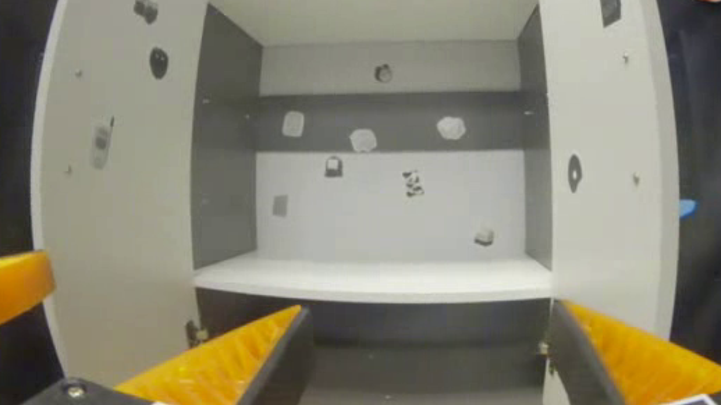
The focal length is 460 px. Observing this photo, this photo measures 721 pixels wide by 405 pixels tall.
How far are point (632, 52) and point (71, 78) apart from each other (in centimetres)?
43.9

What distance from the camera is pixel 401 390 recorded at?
641 mm

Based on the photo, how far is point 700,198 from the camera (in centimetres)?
71.8

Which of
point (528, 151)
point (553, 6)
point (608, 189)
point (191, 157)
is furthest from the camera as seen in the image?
point (528, 151)

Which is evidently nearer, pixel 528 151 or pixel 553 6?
pixel 553 6

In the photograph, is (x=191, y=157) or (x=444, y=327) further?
(x=444, y=327)

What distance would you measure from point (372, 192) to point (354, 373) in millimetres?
358

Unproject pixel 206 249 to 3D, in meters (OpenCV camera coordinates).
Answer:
(-0.215, 0.081, 0.597)

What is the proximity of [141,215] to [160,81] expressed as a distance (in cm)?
16.8

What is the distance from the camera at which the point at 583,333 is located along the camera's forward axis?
126 mm

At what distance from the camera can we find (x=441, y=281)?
1.869ft

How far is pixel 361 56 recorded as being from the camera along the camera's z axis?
750 mm

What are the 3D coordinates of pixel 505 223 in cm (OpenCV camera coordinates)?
(25.2, 4.7, 75.0)

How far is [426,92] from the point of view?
2.440ft

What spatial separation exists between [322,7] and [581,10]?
0.37 meters

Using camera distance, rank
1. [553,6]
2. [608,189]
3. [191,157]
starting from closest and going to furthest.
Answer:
1. [608,189]
2. [553,6]
3. [191,157]

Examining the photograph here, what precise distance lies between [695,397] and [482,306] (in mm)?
750

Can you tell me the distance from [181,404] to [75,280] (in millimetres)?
309

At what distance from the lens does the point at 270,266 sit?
67.3cm

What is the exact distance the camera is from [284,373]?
13.1cm

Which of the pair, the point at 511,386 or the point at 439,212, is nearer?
the point at 511,386

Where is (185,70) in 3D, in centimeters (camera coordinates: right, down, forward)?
(-22.4, -17.6, 50.5)

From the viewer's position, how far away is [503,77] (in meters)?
0.72
